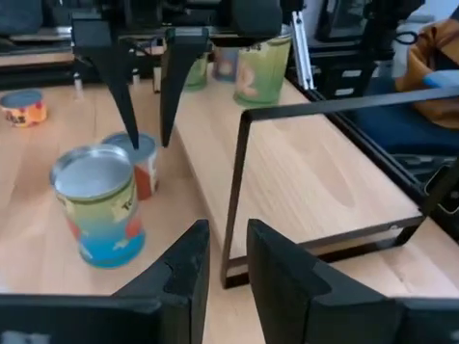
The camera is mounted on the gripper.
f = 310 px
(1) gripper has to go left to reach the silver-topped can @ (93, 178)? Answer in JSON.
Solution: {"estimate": true}
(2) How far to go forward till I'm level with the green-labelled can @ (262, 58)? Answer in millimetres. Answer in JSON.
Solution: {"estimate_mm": 326}
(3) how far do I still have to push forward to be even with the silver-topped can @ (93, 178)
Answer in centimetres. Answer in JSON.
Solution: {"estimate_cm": 14.1}
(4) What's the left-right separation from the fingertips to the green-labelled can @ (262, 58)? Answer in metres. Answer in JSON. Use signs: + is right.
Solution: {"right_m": 0.071}
